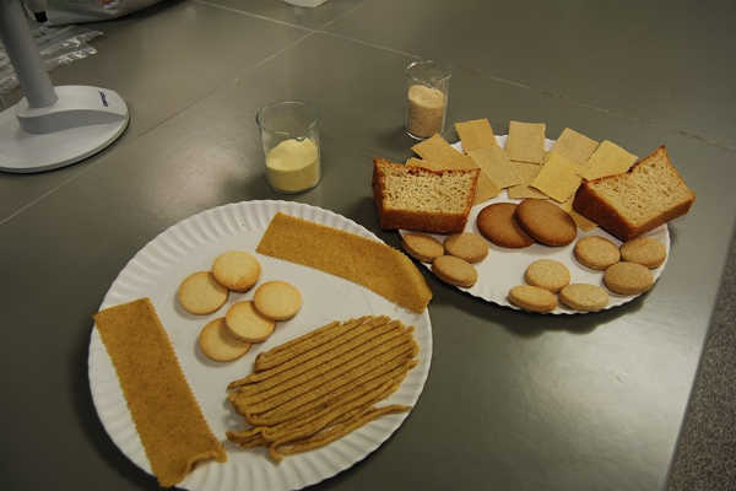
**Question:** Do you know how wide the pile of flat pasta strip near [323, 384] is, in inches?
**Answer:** Maybe 2.8 in.

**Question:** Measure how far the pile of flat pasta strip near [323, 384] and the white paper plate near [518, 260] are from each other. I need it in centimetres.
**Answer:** They're about 19.6 cm apart.

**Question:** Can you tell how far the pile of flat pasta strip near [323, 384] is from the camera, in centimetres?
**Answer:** 51.3 cm from the camera.

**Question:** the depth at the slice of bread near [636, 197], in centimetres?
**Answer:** It's roughly 64.1 cm from the lens.

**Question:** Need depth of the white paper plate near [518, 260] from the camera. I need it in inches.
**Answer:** It's 24.0 in away.

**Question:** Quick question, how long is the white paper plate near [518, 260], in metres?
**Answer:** My estimate is 0.209 m.

